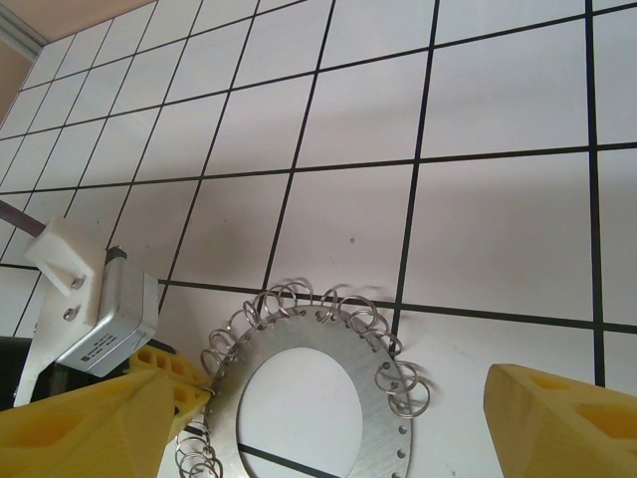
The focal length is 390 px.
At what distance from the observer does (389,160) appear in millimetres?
277

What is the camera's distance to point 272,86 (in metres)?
0.367

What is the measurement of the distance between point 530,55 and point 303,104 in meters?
0.174

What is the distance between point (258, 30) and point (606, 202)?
1.181 ft

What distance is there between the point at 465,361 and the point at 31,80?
80.3 centimetres

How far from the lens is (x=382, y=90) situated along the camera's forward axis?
30.4 centimetres

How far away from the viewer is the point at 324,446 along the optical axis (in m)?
0.225

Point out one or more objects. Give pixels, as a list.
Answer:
- keyring [378, 404]

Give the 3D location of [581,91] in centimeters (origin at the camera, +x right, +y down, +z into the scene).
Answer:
(15.9, -9.2, 23.4)

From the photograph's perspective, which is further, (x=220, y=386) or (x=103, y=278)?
(x=220, y=386)

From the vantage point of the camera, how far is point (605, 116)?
22.3 cm

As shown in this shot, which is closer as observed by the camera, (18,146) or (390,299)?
(390,299)

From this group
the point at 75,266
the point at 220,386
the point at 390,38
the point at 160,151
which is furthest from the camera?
the point at 160,151

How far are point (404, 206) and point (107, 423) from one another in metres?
0.219

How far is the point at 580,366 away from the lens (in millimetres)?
186

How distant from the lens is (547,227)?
0.704ft

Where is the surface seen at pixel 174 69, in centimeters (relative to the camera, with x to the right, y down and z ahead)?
(-16.9, -20.4, 45.9)

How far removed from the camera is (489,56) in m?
0.272
